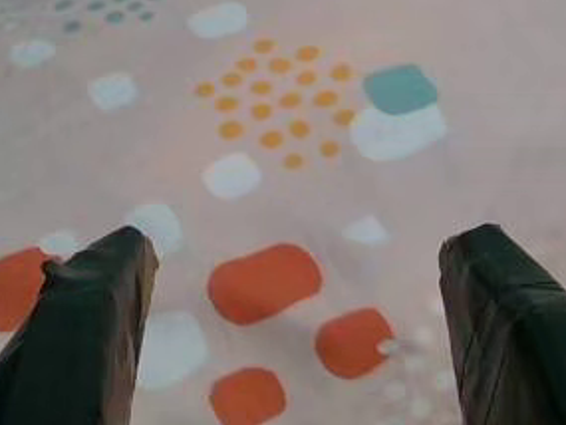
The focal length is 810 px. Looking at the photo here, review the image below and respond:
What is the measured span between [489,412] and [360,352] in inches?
6.59

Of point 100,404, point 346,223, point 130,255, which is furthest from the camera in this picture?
point 346,223

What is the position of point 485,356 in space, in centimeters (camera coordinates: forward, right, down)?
(9.2, 2.2, 1.6)

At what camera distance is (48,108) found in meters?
0.285

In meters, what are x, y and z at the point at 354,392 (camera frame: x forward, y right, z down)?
(0.257, 0.022, 0.056)

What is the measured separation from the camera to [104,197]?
0.872 ft

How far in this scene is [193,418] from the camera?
24.7 cm

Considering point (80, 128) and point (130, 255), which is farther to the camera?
point (80, 128)

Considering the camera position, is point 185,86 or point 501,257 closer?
point 501,257

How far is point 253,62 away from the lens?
296mm

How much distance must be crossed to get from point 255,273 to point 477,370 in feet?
0.546

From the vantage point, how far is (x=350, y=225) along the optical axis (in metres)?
0.268

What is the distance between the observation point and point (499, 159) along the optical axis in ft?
0.936

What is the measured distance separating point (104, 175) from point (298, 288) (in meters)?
0.076

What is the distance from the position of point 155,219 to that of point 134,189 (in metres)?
0.014

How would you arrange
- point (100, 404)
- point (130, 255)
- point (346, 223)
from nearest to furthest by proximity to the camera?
point (100, 404)
point (130, 255)
point (346, 223)

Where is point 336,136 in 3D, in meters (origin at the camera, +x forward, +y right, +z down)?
(0.282, 0.018, -0.027)

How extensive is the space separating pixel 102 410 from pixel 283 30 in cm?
25.1

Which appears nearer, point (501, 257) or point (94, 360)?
point (94, 360)

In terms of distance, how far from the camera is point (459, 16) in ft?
1.039

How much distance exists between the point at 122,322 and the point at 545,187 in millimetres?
230

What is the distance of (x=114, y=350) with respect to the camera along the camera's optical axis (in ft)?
0.259

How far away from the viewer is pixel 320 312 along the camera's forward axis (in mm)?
257
